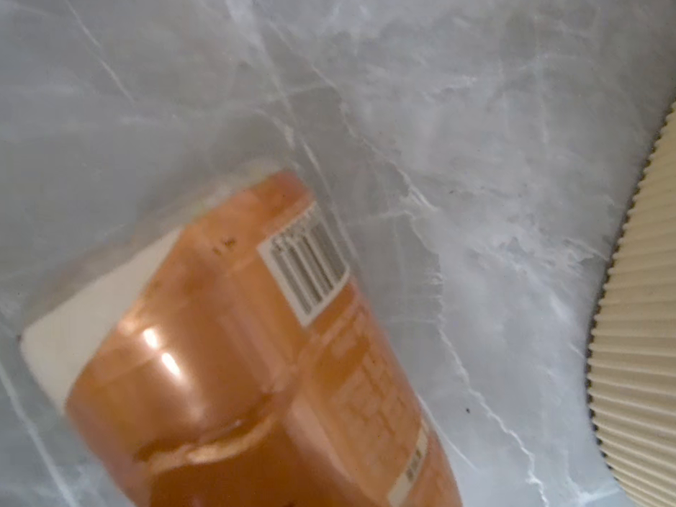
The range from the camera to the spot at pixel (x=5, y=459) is 11.4 centimeters.
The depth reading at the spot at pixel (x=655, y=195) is 16.0 centimeters.
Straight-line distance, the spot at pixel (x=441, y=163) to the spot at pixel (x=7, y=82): 11.8 centimeters.
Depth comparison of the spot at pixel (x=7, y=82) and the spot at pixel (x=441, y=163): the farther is the spot at pixel (x=441, y=163).
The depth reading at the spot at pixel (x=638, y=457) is 14.1 centimeters.
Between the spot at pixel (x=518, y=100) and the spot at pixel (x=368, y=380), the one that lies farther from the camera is the spot at pixel (x=518, y=100).
